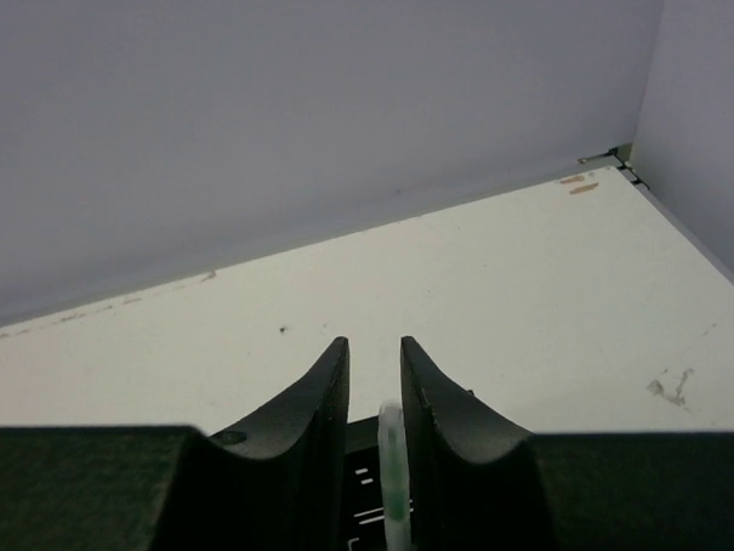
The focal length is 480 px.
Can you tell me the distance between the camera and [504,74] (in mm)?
460

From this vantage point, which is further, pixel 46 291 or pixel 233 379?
pixel 46 291

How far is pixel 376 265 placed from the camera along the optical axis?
47.0 cm

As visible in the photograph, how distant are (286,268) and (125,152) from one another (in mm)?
186

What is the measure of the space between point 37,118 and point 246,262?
0.223 metres

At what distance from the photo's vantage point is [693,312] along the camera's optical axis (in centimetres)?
35.9

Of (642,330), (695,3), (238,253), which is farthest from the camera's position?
(238,253)

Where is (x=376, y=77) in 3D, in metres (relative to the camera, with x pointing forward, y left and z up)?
(0.442, -0.009, 0.183)

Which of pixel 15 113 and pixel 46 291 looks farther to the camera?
pixel 46 291

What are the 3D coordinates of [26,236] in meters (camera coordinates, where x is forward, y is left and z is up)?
(0.494, 0.351, 0.040)

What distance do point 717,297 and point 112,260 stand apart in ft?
1.908

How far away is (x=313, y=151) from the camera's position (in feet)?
1.580

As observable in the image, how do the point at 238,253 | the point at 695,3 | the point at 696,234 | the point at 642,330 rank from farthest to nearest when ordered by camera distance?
the point at 238,253
the point at 696,234
the point at 695,3
the point at 642,330

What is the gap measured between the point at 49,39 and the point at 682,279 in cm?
54.5

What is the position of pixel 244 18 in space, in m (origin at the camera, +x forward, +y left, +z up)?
(0.393, 0.100, 0.210)

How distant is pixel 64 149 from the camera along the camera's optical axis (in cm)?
44.1

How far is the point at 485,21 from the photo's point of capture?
0.424m

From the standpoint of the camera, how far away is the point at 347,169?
50.2 cm

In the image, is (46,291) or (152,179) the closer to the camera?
(152,179)

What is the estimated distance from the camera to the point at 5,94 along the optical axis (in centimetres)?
40.4

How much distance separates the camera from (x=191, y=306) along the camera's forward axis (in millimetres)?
483

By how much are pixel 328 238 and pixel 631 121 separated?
0.358 m

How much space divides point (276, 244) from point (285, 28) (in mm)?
225
